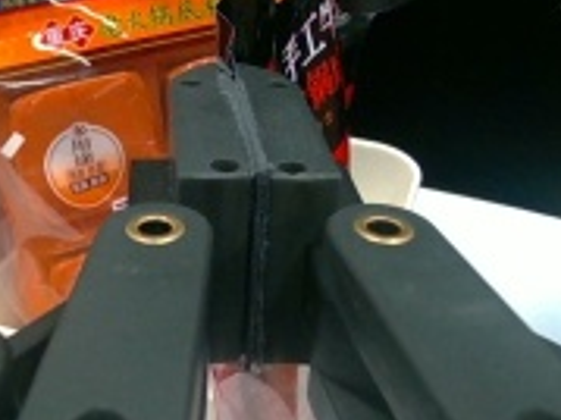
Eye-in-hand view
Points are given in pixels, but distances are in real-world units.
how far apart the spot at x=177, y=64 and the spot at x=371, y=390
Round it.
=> around 23 cm
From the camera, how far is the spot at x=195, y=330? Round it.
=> around 6 cm
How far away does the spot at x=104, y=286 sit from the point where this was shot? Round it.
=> around 7 cm
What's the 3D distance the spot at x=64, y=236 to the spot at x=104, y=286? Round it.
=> around 22 cm
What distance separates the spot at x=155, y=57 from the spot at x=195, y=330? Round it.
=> around 23 cm
